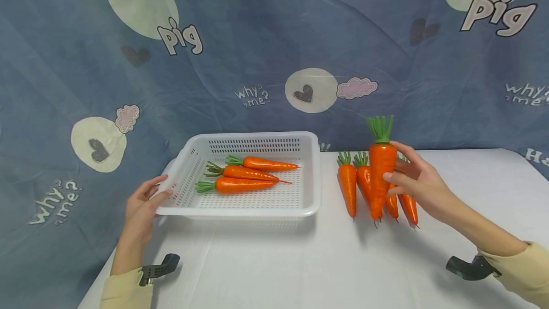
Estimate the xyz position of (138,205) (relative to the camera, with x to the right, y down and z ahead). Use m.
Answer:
(-0.256, 0.107, 0.433)

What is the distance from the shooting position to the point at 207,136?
0.623 meters

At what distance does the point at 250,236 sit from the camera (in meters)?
0.491

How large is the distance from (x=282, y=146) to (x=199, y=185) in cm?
24.2

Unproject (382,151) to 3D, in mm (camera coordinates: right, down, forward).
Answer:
(179, -5, 361)

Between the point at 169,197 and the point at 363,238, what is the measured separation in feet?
1.394

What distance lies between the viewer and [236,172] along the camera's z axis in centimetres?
58.4

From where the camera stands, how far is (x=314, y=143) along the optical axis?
1.791 ft

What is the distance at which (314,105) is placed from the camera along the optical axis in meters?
0.554

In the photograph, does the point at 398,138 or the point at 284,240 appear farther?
the point at 398,138

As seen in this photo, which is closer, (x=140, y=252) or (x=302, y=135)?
(x=140, y=252)

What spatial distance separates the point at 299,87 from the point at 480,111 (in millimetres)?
455

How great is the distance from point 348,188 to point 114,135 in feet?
1.796

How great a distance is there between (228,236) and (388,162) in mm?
370

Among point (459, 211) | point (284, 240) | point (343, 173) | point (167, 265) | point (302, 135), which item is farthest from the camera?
point (302, 135)

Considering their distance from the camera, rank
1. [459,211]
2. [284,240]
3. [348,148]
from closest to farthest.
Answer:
[459,211]
[284,240]
[348,148]

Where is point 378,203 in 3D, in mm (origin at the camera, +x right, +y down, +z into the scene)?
(179, 94, 372)

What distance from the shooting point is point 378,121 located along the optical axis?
0.364 metres

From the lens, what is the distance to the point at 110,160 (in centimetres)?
49.9

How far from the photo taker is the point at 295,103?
1.837 ft

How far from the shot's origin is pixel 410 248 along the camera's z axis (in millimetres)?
430

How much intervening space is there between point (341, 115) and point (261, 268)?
0.436 metres
